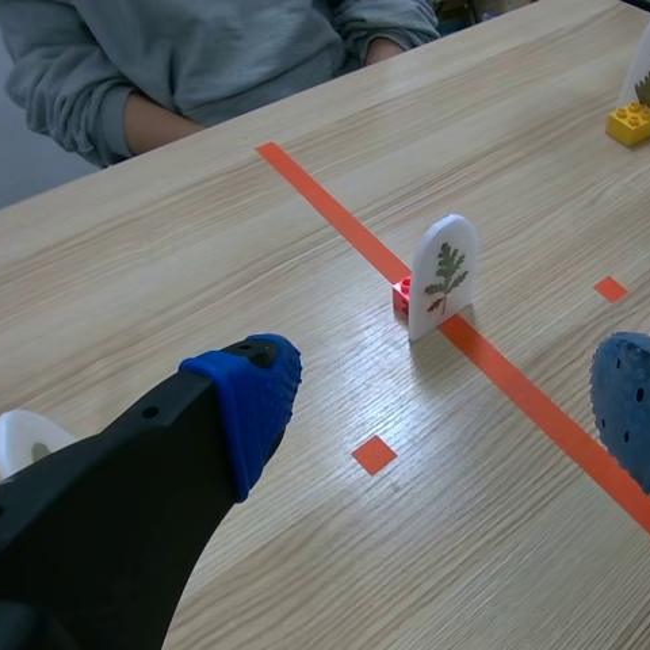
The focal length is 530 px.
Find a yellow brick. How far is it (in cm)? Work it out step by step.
Location: (630, 122)
Edges: (620, 142), (641, 106)
Span in the image = √((641 - 620)² + (142 - 106)²) = 42 px
True span ≈ 4.0 cm
Distance from the camera = focal length · true span / span in the image = 530 · 4.0 / 42 = 50.5 cm
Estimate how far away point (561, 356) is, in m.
0.365
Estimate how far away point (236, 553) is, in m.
0.290
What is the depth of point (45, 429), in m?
0.279
